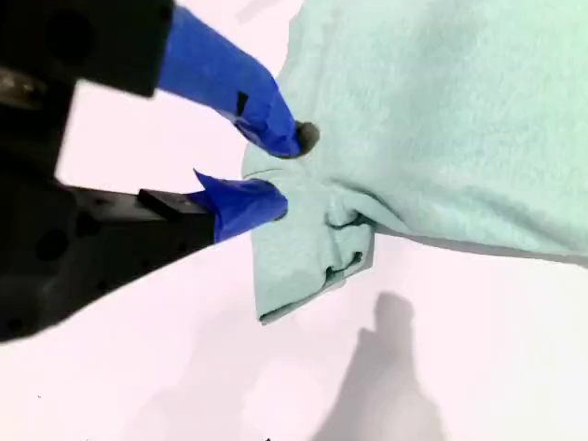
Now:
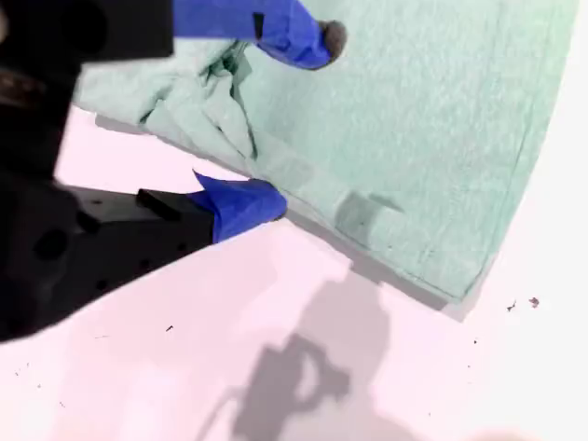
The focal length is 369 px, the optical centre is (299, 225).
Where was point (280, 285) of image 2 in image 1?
[411, 398]
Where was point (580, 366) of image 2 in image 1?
out of view
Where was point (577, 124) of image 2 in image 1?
out of view
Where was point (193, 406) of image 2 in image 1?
out of view
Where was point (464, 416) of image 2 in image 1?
out of view
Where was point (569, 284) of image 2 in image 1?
out of view
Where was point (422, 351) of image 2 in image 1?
out of view
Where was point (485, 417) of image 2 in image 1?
out of view
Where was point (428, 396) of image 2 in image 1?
out of view
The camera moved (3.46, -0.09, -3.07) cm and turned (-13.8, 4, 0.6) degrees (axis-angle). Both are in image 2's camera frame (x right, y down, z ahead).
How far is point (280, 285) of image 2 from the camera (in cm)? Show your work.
Same point in image 1: (411, 398)
Lens distortion: small
With the camera's turn undone = (411, 398) rotated by (13.8, -4, -0.6) degrees = (377, 296)
Shift in x = 377 - 280 = 97 px
Pixels from centre = 377 - 299 = 78 px
Depth = (focal length * move right - pixels from centre * move ahead) / shift = (369 * 3.46 - 78 * (-3.07)) / 97 = (1276.74 - (-239.46)) / 97 = 1516.2 / 97 = 15.6 cm
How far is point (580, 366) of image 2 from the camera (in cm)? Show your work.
Same point in image 1: out of view, so can't triangulate
Estimated depth ~ 9.8 cm
